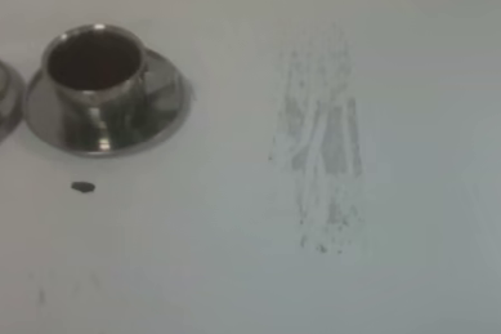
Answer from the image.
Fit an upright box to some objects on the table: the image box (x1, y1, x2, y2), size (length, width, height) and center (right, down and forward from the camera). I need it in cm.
1. metal saucer: [24, 49, 191, 156]; [9.5, 6.3, 2.1]; [-8.2, -3.2, 48.7] cm

